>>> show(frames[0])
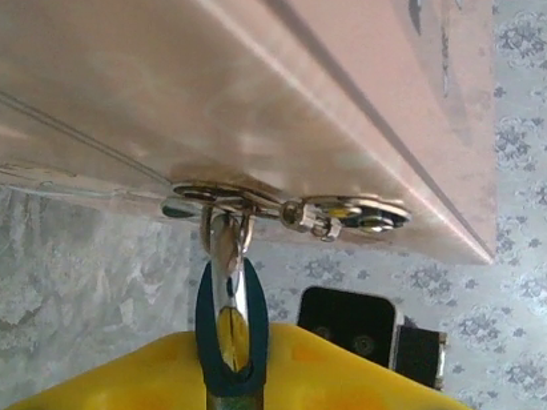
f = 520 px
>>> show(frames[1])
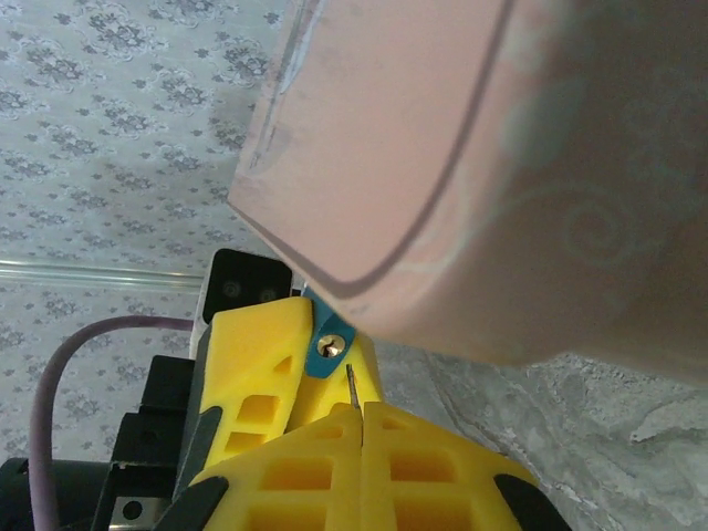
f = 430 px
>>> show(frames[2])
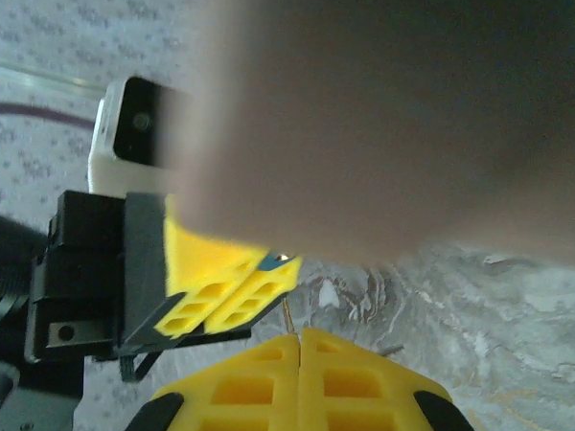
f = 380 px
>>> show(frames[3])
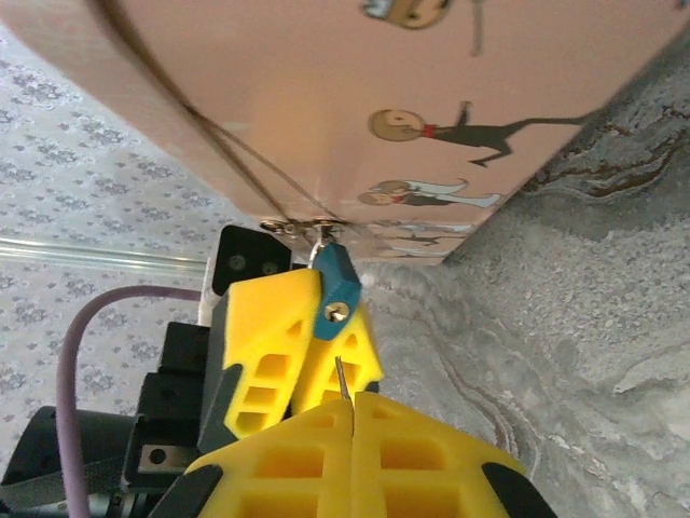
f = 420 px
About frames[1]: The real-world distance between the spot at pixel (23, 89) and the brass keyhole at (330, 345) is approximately 56cm.
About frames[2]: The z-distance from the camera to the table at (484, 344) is 15cm.
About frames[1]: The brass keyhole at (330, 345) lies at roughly 12cm from the camera.
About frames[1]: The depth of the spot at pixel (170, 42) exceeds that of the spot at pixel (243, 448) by 33cm.
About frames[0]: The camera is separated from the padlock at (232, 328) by 8cm.
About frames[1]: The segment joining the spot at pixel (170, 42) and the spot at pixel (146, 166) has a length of 20cm.
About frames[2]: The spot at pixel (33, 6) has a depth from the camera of 58cm.
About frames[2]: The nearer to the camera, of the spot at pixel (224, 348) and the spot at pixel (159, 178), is the spot at pixel (159, 178).
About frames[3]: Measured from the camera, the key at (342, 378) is 15cm away.
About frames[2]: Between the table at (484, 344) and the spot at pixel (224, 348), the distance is 29cm.
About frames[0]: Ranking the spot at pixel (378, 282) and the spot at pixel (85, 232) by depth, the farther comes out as the spot at pixel (378, 282).
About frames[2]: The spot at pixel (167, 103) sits 18cm from the camera.
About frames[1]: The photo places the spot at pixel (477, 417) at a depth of 20cm.
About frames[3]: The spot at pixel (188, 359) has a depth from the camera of 18cm.
